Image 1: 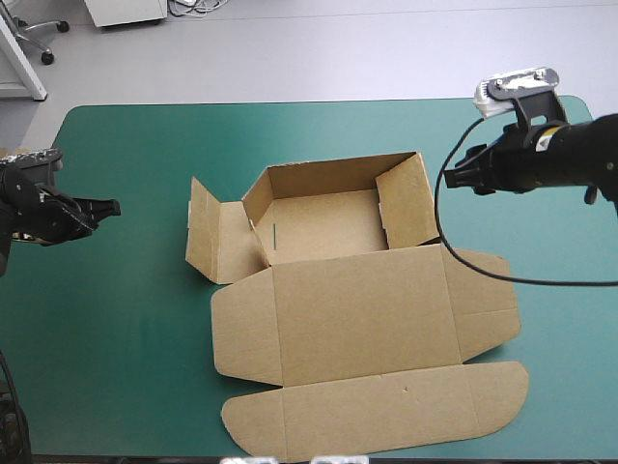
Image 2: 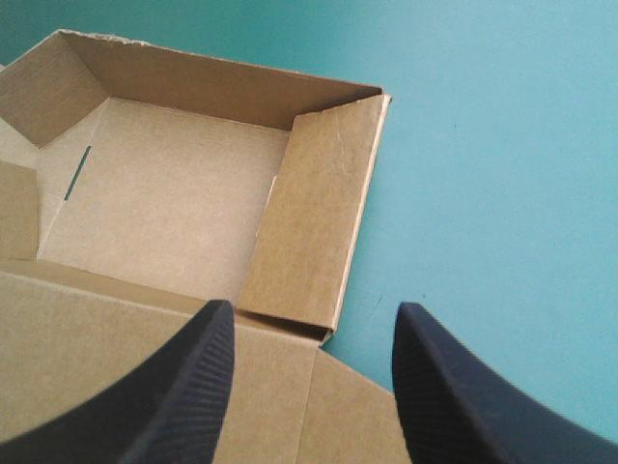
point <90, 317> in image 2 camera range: 30.3 cm
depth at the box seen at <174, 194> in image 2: 43.8 cm
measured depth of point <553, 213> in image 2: 42.8 cm
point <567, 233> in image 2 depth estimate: 42.1 cm
